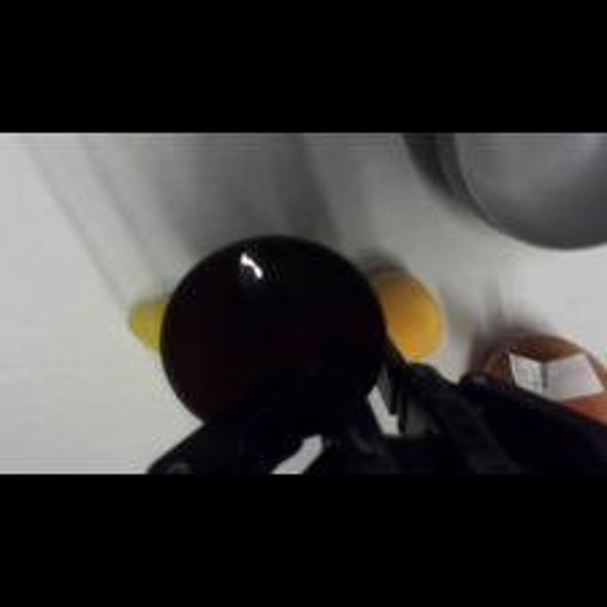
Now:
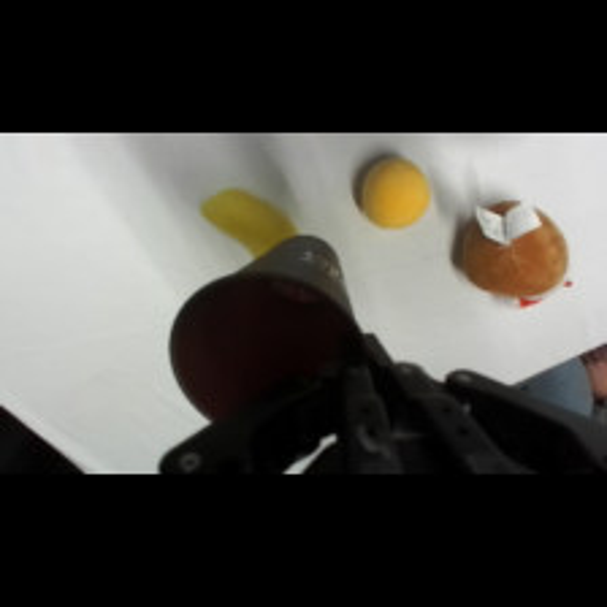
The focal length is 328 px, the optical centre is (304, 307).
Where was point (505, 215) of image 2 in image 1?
[546, 363]
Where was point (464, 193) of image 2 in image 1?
[484, 313]
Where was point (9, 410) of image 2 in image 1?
out of view
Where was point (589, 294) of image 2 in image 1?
out of view
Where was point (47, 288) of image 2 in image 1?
out of view
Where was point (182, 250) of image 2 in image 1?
[104, 364]
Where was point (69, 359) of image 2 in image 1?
out of view
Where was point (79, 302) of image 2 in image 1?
out of view
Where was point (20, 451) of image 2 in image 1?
out of view
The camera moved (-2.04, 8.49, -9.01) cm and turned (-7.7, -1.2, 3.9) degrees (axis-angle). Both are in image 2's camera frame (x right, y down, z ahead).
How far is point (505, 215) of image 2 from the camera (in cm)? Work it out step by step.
Same point in image 1: (546, 363)
Lens distortion: small
Corrected for the turn = (546, 363) rotated by (7.7, 1.2, -3.9) degrees = (556, 302)
Disparity in y = 302 − 215 = 87 px
Pixels from centre = 302 − 307 = -5 px
Depth = (focal length × move down − pixels from centre × move ahead) ÷ disparity = (328 × 8.49 − (-5) × (-9.01)) ÷ 87 = (2784.72 − 45.05) ÷ 87 = 2739.67 ÷ 87 = 31.5 cm
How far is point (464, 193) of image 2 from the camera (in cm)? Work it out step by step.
Same point in image 1: (484, 313)
Lens distortion: small
Corrected for the turn = (484, 313) rotated by (7.7, 1.2, -3.9) degrees = (493, 256)
Disparity in y = 256 − 193 = 63 px
Pixels from centre = 256 − 307 = -51 px
Depth = (focal length × move down − pixels from centre × move ahead) ÷ disparity = (328 × 8.49 − (-51) × (-9.01)) ÷ 63 = (2784.72 − 459.51) ÷ 63 = 2325.21 ÷ 63 = 36.9 cm
